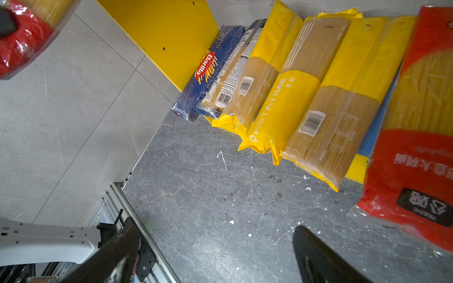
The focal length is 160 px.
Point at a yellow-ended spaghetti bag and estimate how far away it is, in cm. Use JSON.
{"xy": [321, 34], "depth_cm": 28.9}
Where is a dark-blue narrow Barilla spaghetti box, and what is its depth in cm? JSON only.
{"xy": [230, 33], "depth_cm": 41.5}
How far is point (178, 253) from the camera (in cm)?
44.1
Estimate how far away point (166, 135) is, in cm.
66.4
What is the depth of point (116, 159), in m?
0.701
